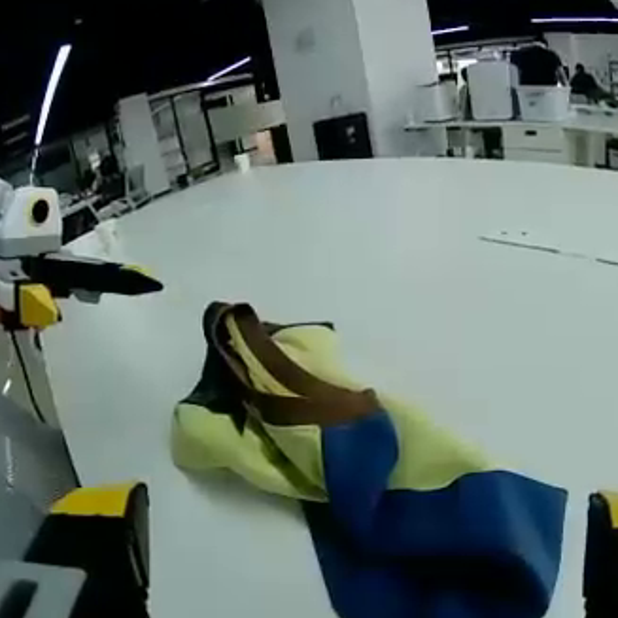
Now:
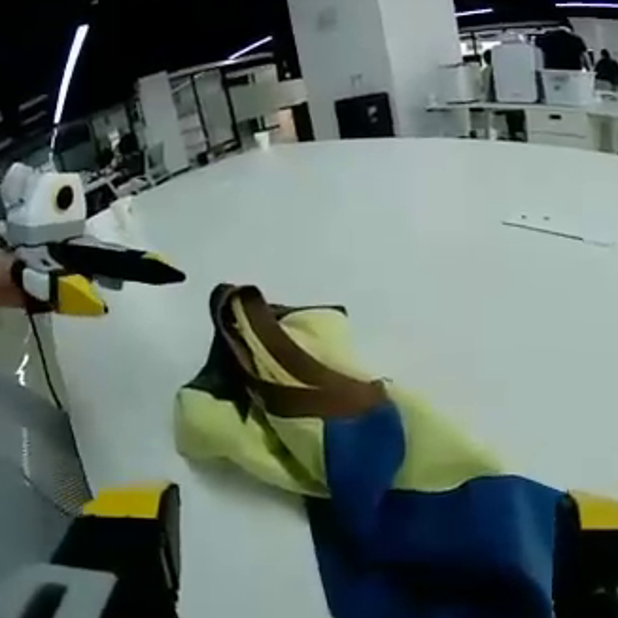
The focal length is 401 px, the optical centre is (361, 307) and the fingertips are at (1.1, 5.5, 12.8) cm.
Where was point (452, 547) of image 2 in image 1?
[447, 538]
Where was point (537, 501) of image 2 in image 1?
[524, 492]
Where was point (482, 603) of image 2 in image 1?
[480, 591]
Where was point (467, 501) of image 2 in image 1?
[458, 496]
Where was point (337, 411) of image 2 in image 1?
[331, 418]
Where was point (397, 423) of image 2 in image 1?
[390, 428]
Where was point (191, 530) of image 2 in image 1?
[168, 530]
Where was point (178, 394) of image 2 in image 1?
[175, 409]
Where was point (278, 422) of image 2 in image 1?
[276, 430]
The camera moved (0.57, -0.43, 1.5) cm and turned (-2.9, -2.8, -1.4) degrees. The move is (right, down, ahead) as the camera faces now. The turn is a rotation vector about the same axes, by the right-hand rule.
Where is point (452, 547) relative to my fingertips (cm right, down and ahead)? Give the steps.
Match in image 1: (447, 538)
Lens distortion: noticeable, but triangulation still works here
Without the rotation = (447, 538) rotated by (2.9, 2.8, 1.4) degrees = (460, 516)
Disparity in y = 516 - 547 = -31 px
Pixels from centre = 516 - 307 = 209 px
Depth = (focal length · move down - pixels from centre · move ahead) / disparity = (401 · (-0.43) - 209 · 1.5) / (-31) = (-172.43 - 313.5) / (-31) = -485.93 / (-31) = 15.7 cm
Right of the camera ≈ 4.2 cm
Down from the camera ≈ 11.0 cm
From the fingertips = (right, down, depth) - fingertips = (4.2, 11.0, 15.7) - (1.1, 5.5, 12.8) = (3.1, 5.5, 2.9) cm
Would the fingertips close on that exact spot? no
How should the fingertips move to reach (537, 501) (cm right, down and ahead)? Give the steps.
Match in image 1: (524, 492)
Lens distortion: too large to triangulate
Depth by eye ≈ 15.8 cm
Right of the camera ≈ 8.2 cm
Down from the camera ≈ 9.0 cm
From the fingertips = (right, down, depth) - fingertips = (8.2, 9.0, 15.8) - (1.1, 5.5, 12.8) = (7.1, 3.5, 3.0) cm
Would the fingertips close on that exact spot? no
